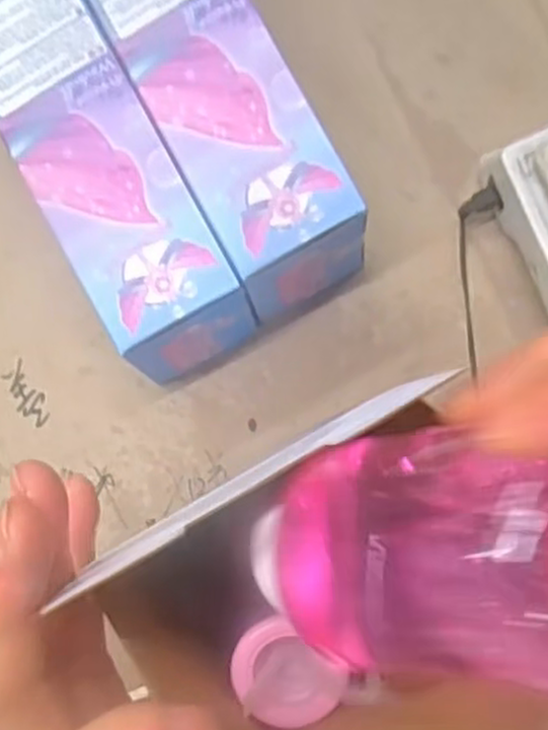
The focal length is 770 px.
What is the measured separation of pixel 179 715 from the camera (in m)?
0.152

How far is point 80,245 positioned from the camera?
1.617 ft

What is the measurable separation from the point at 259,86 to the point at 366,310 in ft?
0.545

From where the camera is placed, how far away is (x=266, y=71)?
0.508 metres

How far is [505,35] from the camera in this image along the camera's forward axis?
621 mm

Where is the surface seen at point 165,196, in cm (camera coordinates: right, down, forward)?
(-6.7, -9.8, 49.5)

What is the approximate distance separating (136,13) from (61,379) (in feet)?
0.811

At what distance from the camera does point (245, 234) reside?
0.487 meters

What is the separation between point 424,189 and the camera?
593 millimetres

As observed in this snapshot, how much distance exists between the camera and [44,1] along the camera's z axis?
1.743 ft

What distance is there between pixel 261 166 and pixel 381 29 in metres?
0.205

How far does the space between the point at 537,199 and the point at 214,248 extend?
212mm

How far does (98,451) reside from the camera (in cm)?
57.4

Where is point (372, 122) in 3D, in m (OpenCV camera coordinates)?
(0.072, -0.171, 0.611)

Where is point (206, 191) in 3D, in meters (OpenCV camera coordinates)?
(-0.042, -0.100, 0.493)

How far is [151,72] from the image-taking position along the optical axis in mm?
514
